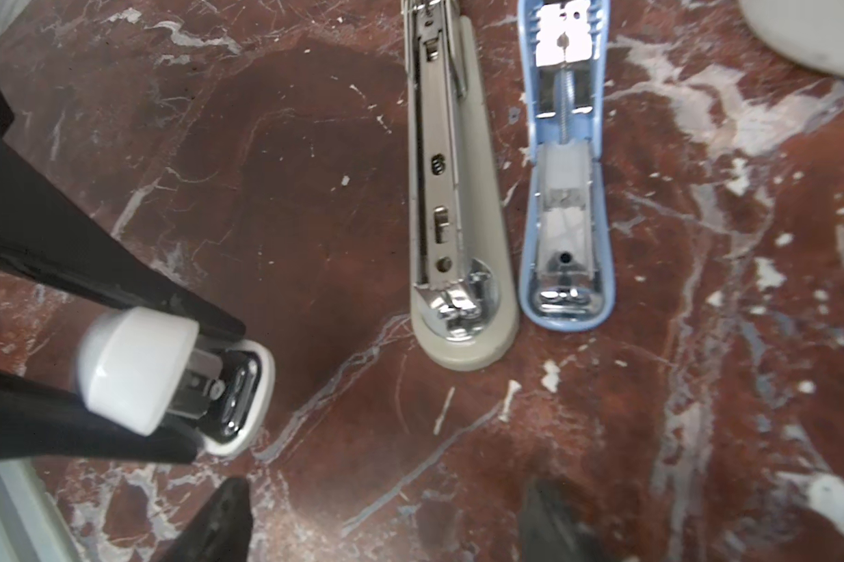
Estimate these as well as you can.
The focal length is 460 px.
Q: Which would be the incorrect pick if the instruction was 'take the one on the left in this view', the short blue stapler at (565, 219) or the small white stapler at (137, 373)?
A: the short blue stapler
Q: Pulling the short blue stapler at (565, 219) toward the side edge of the photo it's closest to: right or left?
A: right
Q: Explaining to a person looking back at the camera: is the small white stapler at (137, 373) on their right or left relative to the long beige stapler at (455, 219)?
A: right
Q: With one ping from a sonar on the camera, would it pick up the echo off the long beige stapler at (455, 219) before the one off the small white stapler at (137, 373)?
A: no
